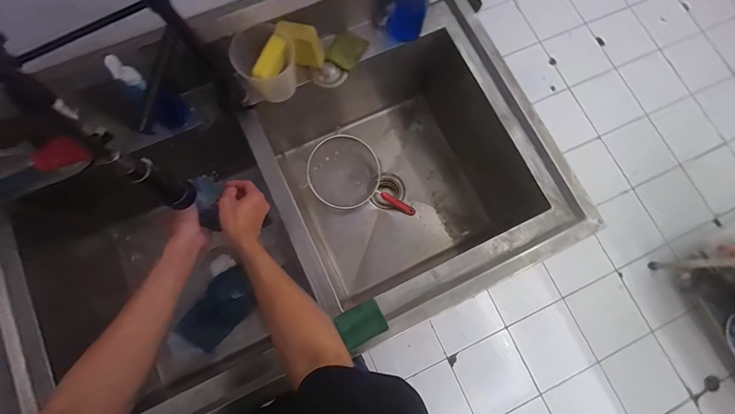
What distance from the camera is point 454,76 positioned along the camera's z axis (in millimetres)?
1038

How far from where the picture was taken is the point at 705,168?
1620 millimetres

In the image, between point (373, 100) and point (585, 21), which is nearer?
point (373, 100)

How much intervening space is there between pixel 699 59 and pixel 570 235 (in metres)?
1.904

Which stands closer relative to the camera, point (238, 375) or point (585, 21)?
point (238, 375)

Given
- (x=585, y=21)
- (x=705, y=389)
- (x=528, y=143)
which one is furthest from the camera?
(x=585, y=21)

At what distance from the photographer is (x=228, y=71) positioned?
699mm

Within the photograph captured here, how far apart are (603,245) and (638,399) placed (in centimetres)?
66.9

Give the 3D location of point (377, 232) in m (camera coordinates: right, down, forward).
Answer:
(0.032, 0.078, 1.019)

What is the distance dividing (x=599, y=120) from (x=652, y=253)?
68.4 cm

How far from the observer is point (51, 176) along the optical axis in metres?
0.724

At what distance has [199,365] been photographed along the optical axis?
0.923 m

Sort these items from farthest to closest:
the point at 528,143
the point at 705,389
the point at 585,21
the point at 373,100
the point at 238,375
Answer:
the point at 585,21
the point at 705,389
the point at 373,100
the point at 528,143
the point at 238,375

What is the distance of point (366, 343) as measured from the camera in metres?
0.637

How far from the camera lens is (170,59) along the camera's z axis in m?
0.616

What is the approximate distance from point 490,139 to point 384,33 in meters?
0.448

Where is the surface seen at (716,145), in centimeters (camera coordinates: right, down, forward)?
(176.2, -31.1, 166.2)

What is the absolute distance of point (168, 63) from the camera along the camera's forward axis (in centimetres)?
62.4

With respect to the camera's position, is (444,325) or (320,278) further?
(444,325)

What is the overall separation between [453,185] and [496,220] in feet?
0.558

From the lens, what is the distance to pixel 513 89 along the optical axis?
0.743 m

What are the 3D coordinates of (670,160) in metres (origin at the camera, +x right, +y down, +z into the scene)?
(1.494, -0.228, 1.624)

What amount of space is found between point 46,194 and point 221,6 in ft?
1.963
